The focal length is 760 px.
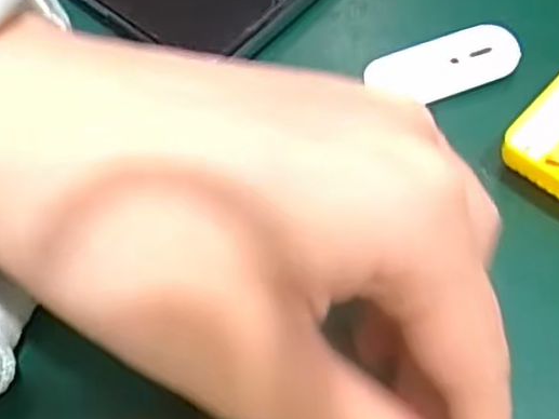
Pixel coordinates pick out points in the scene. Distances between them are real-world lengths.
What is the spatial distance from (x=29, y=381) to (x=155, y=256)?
3.60 inches

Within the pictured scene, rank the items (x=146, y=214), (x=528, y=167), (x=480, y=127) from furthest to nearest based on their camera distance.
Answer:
(x=480, y=127) > (x=528, y=167) > (x=146, y=214)

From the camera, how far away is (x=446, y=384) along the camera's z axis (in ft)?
0.448

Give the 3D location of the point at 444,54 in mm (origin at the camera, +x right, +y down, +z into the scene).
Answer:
(50, -47, 229)

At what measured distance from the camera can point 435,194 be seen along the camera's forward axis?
122 millimetres

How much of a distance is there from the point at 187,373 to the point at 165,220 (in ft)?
0.087

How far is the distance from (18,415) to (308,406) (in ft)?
0.316

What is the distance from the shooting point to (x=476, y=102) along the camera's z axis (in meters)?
0.226

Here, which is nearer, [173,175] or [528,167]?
[173,175]

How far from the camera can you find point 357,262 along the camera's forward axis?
12.2cm

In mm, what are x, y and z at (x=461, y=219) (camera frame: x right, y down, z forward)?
(30, 2, 124)

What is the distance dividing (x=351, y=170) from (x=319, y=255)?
0.015 metres

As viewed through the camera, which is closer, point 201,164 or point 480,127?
point 201,164

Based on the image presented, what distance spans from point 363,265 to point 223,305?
0.023 m

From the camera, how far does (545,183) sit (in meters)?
0.202

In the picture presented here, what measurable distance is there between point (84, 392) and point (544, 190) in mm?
132

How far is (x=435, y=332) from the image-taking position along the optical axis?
13.0 centimetres

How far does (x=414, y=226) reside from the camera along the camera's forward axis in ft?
0.395

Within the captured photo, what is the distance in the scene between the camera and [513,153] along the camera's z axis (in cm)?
20.3

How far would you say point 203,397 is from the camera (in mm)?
130

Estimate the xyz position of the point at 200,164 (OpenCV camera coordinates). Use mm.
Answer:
(-12, -7, 121)

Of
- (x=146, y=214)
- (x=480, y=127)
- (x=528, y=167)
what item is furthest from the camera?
(x=480, y=127)
